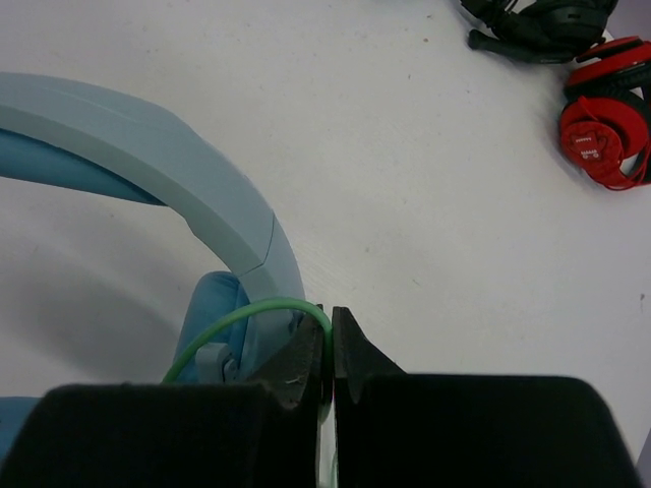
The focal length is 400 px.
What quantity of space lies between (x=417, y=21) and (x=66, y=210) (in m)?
0.373

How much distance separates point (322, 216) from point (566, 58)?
31.7 cm

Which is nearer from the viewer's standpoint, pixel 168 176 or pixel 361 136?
pixel 168 176

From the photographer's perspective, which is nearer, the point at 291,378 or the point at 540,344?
the point at 291,378

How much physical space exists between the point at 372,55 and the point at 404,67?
3.6cm

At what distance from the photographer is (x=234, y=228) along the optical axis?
108 millimetres

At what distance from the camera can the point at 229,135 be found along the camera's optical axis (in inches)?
13.55

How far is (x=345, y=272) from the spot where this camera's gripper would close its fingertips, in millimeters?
227

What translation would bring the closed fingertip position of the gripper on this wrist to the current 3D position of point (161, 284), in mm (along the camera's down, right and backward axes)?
(7, -135, -174)

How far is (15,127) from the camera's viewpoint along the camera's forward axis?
89 millimetres

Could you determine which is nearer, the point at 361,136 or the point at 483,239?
the point at 361,136

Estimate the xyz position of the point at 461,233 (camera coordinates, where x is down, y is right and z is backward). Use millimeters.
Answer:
(-14, 137, -420)

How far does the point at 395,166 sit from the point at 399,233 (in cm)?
6.7

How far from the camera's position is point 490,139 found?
437mm

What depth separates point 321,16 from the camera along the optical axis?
37.6 centimetres

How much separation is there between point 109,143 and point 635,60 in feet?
1.661

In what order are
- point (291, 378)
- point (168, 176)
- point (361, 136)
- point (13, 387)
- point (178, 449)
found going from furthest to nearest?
point (361, 136) → point (13, 387) → point (168, 176) → point (291, 378) → point (178, 449)

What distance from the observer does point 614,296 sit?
1.620ft

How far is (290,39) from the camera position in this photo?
36.5 cm

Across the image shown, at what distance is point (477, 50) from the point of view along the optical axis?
1.427 feet

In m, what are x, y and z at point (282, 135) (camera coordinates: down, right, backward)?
(-0.100, -0.043, -0.360)

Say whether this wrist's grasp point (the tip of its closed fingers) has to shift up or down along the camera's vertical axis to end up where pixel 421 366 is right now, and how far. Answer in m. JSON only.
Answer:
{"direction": "down", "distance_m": 0.096}

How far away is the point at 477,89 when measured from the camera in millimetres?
433

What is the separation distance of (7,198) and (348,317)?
299mm

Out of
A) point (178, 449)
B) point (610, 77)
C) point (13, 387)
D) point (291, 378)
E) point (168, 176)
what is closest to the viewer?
point (178, 449)

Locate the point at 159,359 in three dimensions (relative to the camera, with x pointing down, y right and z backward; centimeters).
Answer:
(9.1, -13.8, -32.0)

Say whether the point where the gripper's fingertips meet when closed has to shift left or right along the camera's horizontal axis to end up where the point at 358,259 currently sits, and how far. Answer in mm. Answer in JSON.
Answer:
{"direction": "right", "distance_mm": 29}
